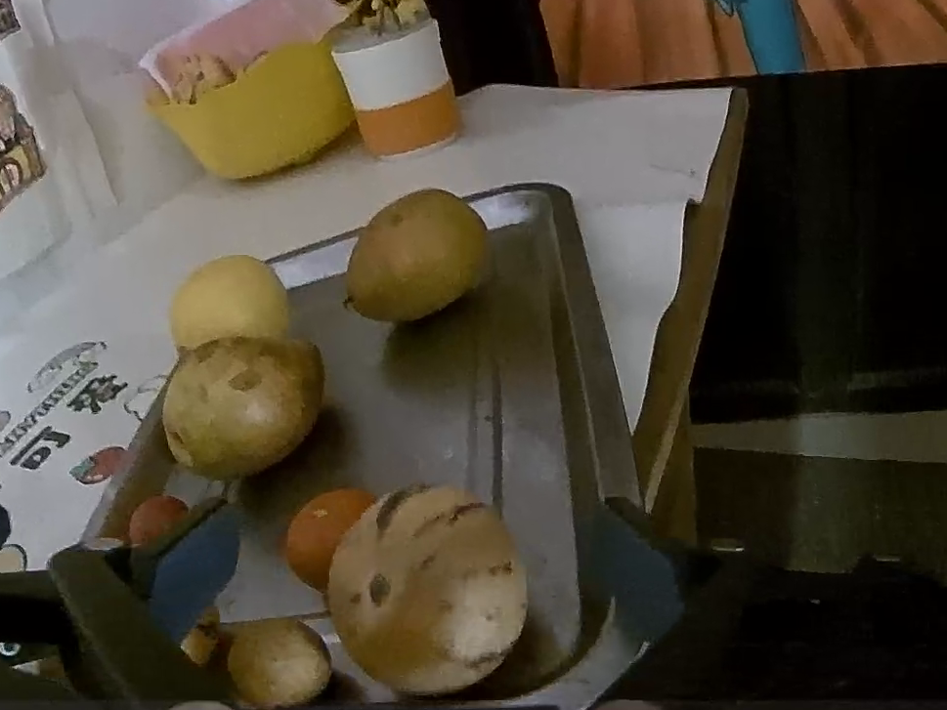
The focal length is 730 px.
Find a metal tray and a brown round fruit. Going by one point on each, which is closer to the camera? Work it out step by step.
Metal tray: pixel (496, 395), depth ≈ 26.6 cm
Brown round fruit: pixel (318, 526), depth ≈ 20.1 cm
Depths: 20.1 < 26.6
Closer: brown round fruit
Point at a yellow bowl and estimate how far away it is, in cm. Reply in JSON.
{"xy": [285, 108], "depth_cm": 54.8}
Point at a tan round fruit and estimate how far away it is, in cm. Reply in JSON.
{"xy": [426, 593], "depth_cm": 14.9}
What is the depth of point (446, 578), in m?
0.149
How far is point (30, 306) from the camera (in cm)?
53.5
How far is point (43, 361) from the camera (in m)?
0.440
